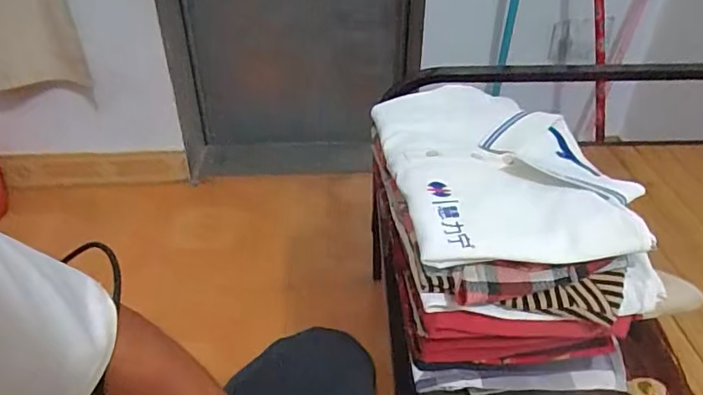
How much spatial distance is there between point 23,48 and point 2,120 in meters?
0.261

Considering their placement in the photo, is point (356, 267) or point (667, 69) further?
point (356, 267)

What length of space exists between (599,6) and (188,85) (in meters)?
1.254

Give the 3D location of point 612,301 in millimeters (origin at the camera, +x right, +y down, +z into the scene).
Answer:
(234, 94, 475)

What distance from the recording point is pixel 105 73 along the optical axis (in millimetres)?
1483

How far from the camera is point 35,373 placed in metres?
0.308

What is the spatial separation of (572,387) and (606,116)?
1069 millimetres

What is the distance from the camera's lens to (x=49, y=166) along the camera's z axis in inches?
63.79

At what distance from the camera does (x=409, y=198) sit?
1.642 feet

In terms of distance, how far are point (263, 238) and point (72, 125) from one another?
0.627 m

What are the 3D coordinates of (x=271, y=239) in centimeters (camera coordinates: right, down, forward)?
(-21.6, 11.4, 142.8)

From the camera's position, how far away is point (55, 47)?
132.8cm

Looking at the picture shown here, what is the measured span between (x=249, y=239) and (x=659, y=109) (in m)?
1.133

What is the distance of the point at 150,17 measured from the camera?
1.386 metres

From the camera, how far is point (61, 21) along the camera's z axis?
127.5 centimetres

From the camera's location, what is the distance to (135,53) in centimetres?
146.7

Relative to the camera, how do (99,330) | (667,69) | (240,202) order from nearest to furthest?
(99,330) → (667,69) → (240,202)

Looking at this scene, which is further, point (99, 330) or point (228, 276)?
point (228, 276)

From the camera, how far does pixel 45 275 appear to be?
1.089ft

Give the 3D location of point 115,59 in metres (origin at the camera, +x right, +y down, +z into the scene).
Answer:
(-0.662, -0.387, 1.487)

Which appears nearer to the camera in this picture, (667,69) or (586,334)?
(586,334)

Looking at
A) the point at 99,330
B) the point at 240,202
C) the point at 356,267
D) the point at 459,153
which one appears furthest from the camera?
the point at 240,202

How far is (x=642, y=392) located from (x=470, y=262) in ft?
0.962
